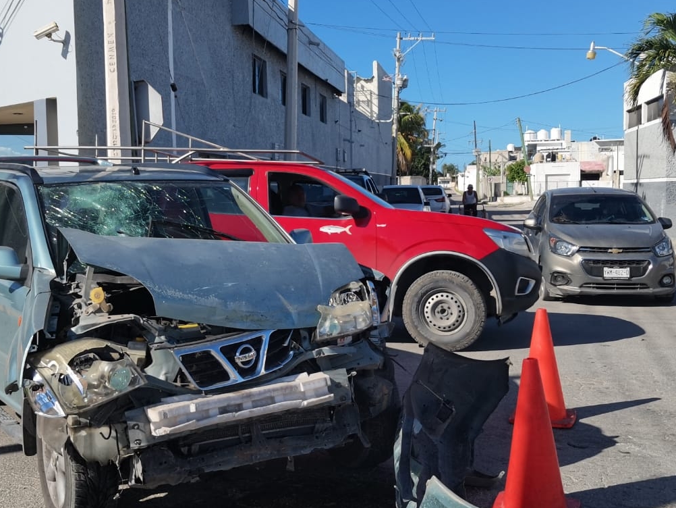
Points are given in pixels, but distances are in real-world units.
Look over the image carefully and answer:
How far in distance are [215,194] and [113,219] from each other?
0.84 meters

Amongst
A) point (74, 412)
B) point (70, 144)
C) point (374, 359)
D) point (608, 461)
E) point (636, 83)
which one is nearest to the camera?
point (74, 412)

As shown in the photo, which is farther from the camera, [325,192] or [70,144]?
[70,144]

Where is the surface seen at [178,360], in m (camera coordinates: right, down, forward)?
(-0.73, 0.49, 3.82)

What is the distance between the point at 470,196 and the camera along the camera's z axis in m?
30.4

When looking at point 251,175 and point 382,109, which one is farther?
point 382,109

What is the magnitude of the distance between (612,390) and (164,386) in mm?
4663

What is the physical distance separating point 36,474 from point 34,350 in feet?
4.34

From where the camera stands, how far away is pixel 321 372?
4043mm

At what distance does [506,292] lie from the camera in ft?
28.0

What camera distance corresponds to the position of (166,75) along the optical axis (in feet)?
62.3

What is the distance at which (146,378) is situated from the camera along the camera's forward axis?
3709 millimetres

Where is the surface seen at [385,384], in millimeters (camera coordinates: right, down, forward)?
(240, 669, 4380)

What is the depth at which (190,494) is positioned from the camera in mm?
4677

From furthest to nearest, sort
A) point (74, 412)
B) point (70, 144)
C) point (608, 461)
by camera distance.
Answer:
point (70, 144)
point (608, 461)
point (74, 412)

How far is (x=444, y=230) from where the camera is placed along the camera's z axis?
859cm

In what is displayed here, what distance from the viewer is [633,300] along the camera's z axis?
42.4 ft

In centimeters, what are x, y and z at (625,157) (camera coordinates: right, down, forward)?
(1066, -359, 3256)

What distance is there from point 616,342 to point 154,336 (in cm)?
677

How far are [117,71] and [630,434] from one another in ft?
29.4

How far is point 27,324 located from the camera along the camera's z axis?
13.7ft

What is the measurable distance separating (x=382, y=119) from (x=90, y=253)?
60.1 meters

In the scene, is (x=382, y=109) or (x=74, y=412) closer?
(x=74, y=412)
